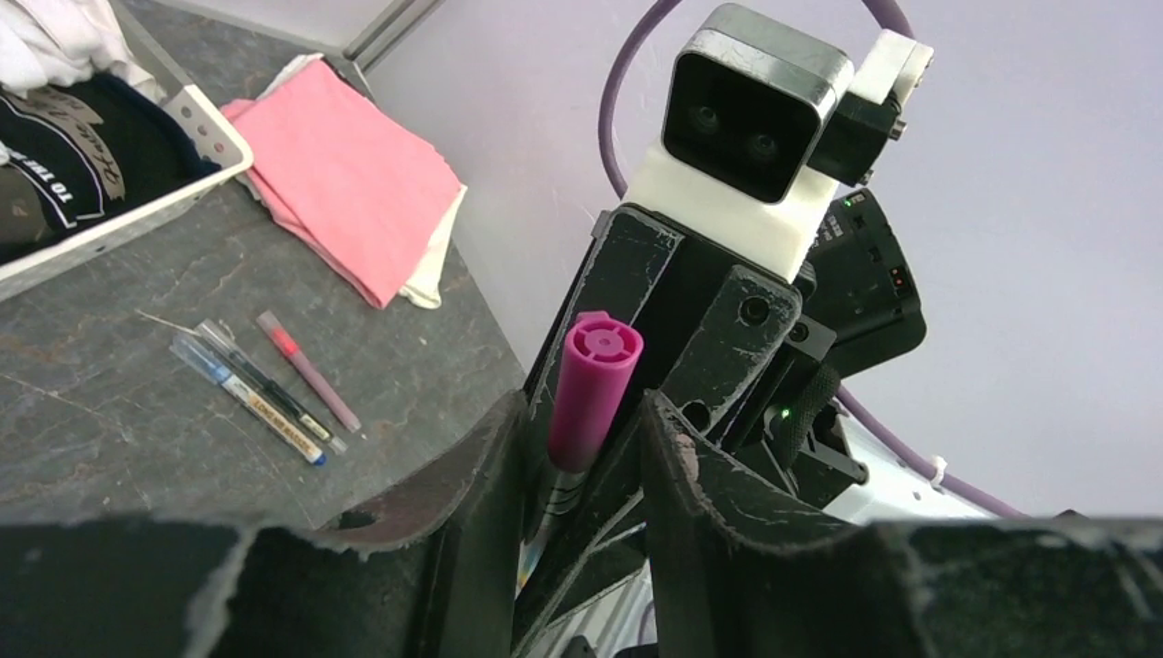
Grasp planning: width of the red pen cap @ (x=604, y=346) (centimetres)?
1.1 centimeters
Between the red pen cap @ (x=604, y=346) and the blue pen cap @ (x=187, y=348), what's the distance (centimetres)?
41.8 centimeters
Pick the nearer of the red pen cap @ (x=604, y=346) and the blue pen cap @ (x=187, y=348).
The red pen cap
